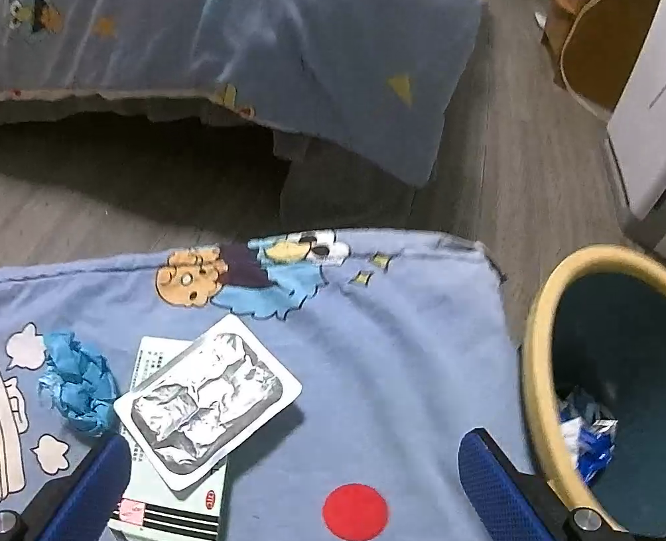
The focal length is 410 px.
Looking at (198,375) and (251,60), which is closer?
(198,375)

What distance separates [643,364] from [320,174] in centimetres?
48.8

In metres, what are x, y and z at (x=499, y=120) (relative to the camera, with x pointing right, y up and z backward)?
(0.404, 0.370, -0.888)

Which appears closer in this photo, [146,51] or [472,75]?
[146,51]

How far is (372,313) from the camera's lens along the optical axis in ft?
0.906

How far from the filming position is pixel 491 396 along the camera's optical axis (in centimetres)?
24.7

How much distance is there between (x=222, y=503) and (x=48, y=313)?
20.3cm

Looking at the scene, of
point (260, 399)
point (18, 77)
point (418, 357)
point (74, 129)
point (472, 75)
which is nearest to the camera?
point (260, 399)

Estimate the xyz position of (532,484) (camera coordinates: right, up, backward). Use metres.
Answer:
(0.047, -0.047, -0.076)

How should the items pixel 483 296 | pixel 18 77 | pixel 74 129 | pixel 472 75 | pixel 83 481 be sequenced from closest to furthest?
pixel 83 481 → pixel 483 296 → pixel 18 77 → pixel 74 129 → pixel 472 75

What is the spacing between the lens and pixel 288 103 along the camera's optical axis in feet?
1.453

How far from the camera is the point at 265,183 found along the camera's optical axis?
0.690 metres

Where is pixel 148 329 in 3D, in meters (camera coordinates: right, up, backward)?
(-0.132, -0.040, -0.270)

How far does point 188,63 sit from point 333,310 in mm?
383

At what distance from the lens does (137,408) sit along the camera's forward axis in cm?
20.8

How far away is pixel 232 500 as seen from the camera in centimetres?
20.8

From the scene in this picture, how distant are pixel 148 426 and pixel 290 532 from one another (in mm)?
104

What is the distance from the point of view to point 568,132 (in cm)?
91.6

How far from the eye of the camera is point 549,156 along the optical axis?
2.728 feet

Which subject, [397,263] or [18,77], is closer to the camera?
[397,263]

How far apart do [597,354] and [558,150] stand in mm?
655

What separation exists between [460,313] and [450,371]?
0.046 metres

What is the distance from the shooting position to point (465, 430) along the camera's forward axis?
0.232 metres
